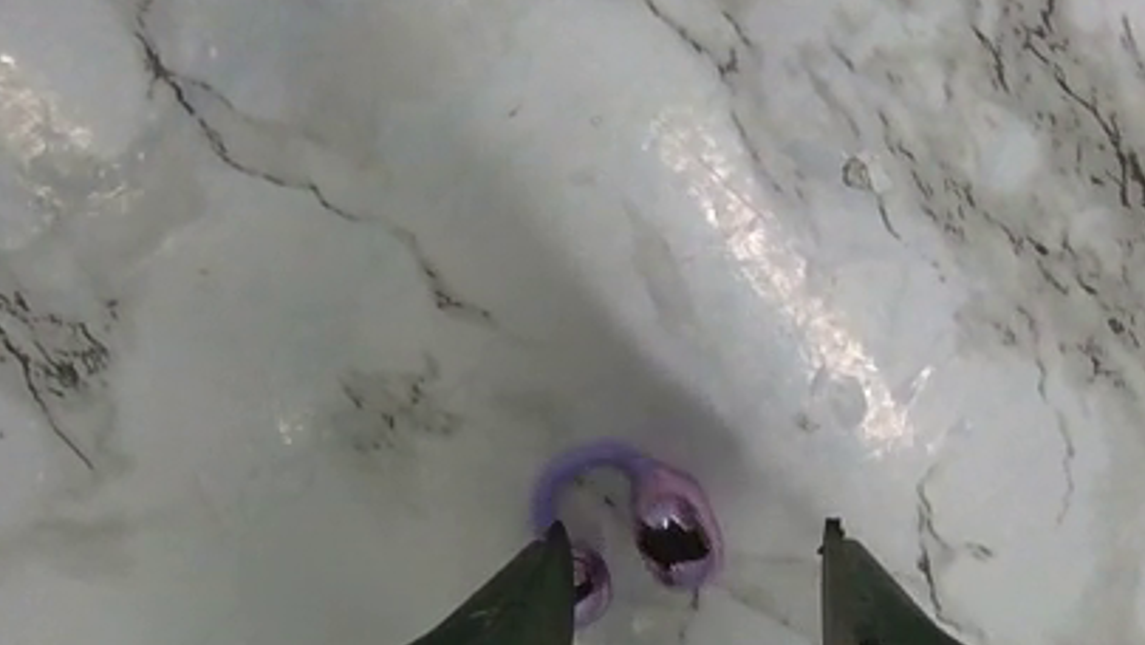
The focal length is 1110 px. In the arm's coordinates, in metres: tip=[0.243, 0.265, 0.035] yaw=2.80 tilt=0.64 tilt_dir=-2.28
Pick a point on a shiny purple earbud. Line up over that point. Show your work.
Shiny purple earbud: pixel (671, 519)
Spot straight below the gripper: (671, 524)
Offset right in the picture ~ 0.000 m
Offset up in the picture ~ 0.000 m
Picture right, in the arm's axes = (cos(yaw), sin(yaw)) = (cos(2.80), sin(2.80)) = (-0.942, 0.335)
Picture up, in the arm's axes = (-sin(yaw), cos(yaw)) = (-0.335, -0.942)
Move = offset right * picture right + offset up * picture up = 0.000 * (-0.942, 0.335) + 0.000 * (-0.335, -0.942) = (0.000, 0.000) m
New position = tip + move = (0.243, 0.265) + (0.000, 0.000) = (0.243, 0.265) m
Length of the move = sqrt(0.000**2 + 0.000**2) = 0.000 m
Lined up before moving (within 0.02 m)? 0.000 < 0.02, so yes
